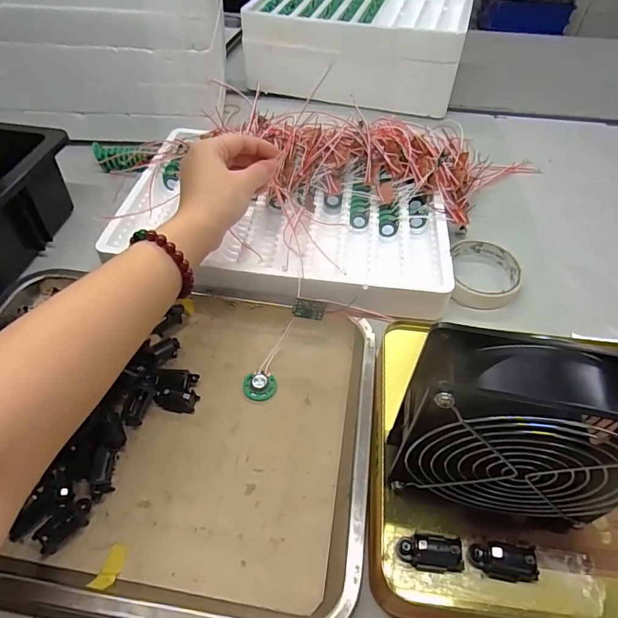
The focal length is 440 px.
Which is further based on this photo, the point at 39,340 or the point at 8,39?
the point at 8,39

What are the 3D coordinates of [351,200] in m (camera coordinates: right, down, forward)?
(0.050, -0.127, 0.512)

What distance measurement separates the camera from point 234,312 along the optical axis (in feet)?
1.376

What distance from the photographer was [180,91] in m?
0.566

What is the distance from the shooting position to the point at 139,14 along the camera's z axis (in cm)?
51.7

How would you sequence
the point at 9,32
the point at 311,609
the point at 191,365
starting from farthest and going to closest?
the point at 9,32
the point at 191,365
the point at 311,609

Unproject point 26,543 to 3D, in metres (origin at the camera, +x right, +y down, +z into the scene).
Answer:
(-0.189, 0.157, 0.293)

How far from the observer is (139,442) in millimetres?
342

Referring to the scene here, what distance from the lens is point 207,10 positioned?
1.724ft

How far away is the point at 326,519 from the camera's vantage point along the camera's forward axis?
0.308 m

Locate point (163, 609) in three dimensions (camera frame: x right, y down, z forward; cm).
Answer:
(-8.5, 17.5, 25.5)

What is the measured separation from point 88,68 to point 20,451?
52.4cm

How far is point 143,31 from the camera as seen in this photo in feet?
1.735

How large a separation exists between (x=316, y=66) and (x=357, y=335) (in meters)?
0.515

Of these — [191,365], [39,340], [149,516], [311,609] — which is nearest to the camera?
[39,340]

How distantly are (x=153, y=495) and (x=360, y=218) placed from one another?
1.130ft

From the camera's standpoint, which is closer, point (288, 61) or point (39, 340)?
point (39, 340)

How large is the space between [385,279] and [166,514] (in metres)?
0.272

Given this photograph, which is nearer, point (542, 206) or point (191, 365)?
point (191, 365)

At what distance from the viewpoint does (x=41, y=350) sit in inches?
9.21

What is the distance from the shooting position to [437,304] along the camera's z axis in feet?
1.365

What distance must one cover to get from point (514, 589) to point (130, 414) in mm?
285

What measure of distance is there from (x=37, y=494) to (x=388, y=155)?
472 mm
